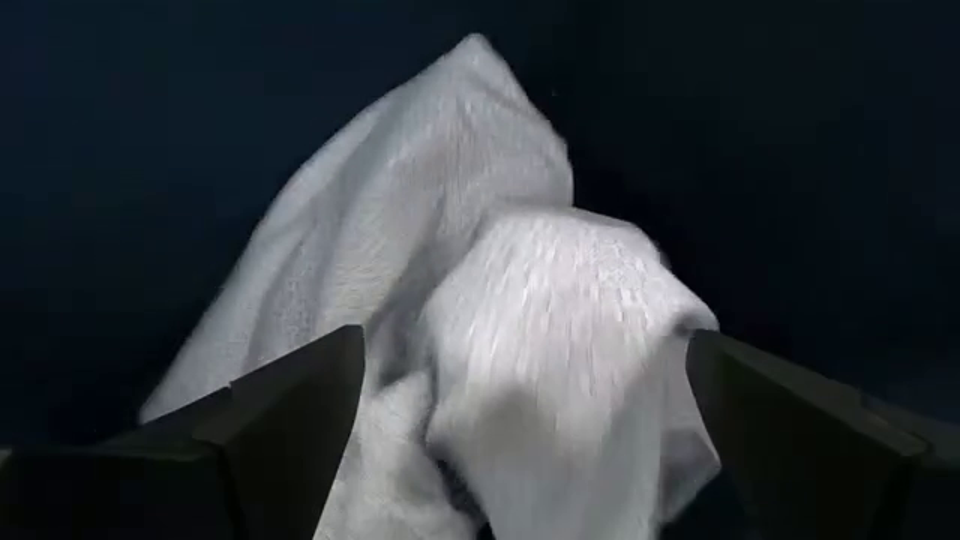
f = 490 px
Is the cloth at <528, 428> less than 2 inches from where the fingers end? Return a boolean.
False
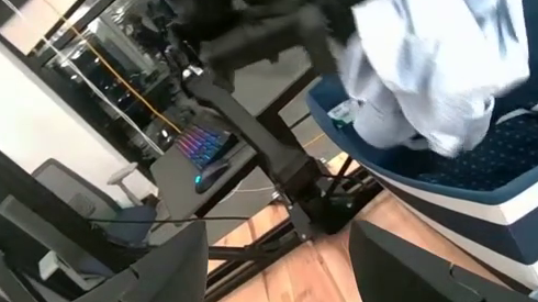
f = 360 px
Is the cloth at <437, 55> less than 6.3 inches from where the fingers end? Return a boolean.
False
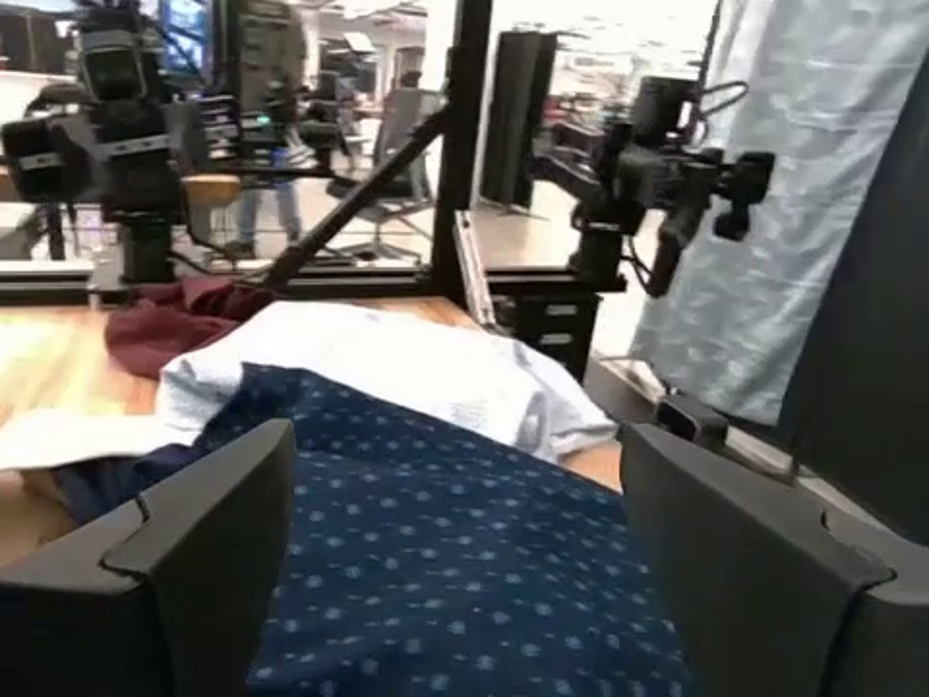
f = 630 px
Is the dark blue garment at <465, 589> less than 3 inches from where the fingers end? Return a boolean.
False
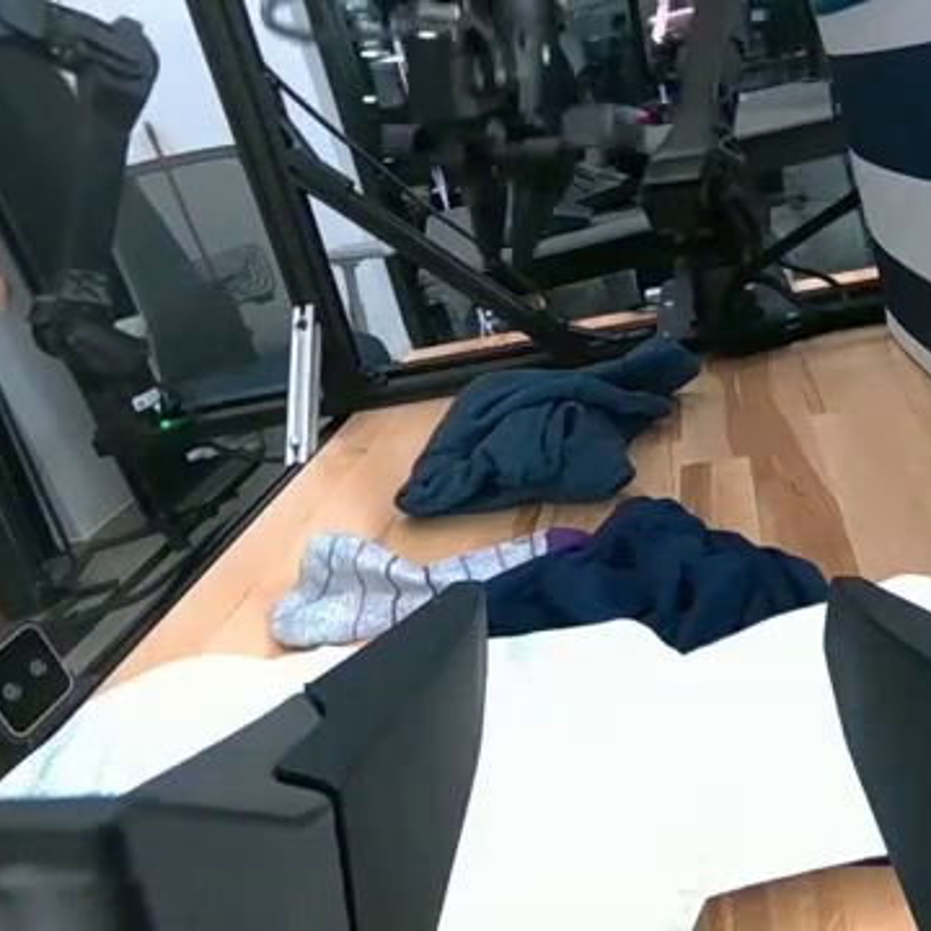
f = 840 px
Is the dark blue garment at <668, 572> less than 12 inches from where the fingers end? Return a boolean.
True
